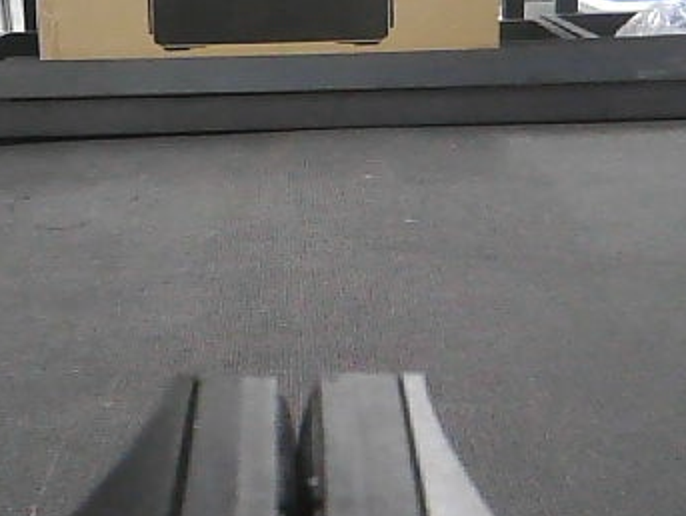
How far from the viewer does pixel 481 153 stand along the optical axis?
887 millimetres

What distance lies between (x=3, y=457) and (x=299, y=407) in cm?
13.6

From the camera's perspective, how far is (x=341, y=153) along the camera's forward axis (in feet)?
2.933

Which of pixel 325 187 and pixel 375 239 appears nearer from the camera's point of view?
pixel 375 239

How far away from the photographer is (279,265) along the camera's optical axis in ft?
2.109

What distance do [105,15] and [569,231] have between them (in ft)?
1.640

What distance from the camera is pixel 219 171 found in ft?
2.774

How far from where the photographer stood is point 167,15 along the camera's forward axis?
0.936 m

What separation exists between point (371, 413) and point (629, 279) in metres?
0.541

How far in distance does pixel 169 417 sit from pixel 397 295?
0.496 m

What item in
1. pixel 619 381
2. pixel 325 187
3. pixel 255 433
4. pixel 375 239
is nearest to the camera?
pixel 255 433

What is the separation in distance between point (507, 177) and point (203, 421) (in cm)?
73.8

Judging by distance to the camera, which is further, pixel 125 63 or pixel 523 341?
pixel 125 63

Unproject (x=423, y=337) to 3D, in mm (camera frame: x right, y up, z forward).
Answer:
(43, -42, 547)

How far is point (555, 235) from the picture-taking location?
0.690m

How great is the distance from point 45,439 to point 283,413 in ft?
1.243

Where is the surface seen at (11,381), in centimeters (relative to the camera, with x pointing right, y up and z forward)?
(-16.9, -6.3, 50.4)

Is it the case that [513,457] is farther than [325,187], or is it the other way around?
[325,187]

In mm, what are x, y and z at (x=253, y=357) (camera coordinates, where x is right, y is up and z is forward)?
(-48, -52, 525)

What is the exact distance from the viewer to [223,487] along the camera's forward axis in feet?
0.300

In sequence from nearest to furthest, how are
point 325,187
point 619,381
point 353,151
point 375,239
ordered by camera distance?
point 619,381, point 375,239, point 325,187, point 353,151

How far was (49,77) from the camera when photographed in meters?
0.918

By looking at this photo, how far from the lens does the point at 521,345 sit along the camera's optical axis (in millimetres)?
537
